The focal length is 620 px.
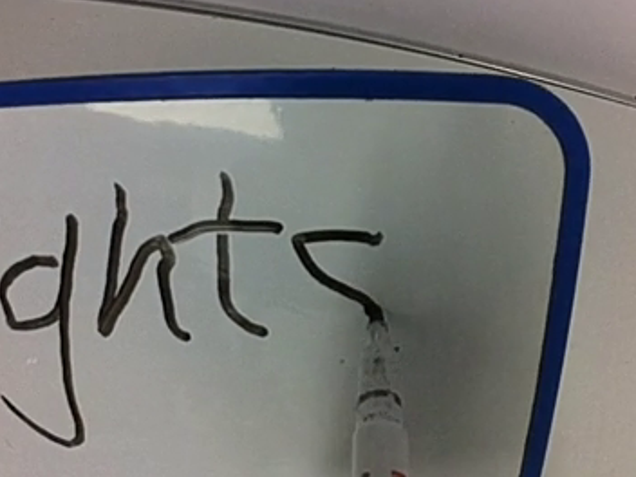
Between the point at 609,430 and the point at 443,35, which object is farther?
the point at 443,35

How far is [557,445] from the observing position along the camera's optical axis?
0.275 meters

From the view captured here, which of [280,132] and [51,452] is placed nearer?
[280,132]

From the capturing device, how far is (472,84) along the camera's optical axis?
12.9 cm

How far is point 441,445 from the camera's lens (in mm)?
156

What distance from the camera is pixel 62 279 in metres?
0.146

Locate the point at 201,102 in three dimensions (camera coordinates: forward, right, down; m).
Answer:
(0.133, -0.026, -0.030)

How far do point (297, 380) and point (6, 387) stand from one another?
8.3cm

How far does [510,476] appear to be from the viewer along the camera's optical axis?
0.159m

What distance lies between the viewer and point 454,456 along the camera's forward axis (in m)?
0.157

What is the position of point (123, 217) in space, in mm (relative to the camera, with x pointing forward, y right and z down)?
(141, -45, -5)

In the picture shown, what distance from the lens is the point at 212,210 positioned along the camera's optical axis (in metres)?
0.140

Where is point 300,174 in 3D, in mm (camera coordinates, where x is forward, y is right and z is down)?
(137, -4, -14)

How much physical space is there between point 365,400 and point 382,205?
0.145 feet

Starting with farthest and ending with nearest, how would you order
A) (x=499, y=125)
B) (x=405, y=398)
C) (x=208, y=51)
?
(x=208, y=51) → (x=405, y=398) → (x=499, y=125)

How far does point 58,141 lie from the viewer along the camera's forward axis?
0.137 meters

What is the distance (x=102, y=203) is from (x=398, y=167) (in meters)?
0.069

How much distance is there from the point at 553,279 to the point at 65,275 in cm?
11.9

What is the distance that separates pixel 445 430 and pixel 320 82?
0.093 metres

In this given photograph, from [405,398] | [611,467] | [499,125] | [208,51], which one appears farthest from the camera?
[208,51]

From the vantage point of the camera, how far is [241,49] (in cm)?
48.2

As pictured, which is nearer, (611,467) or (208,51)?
(611,467)

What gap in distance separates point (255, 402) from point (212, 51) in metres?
0.382
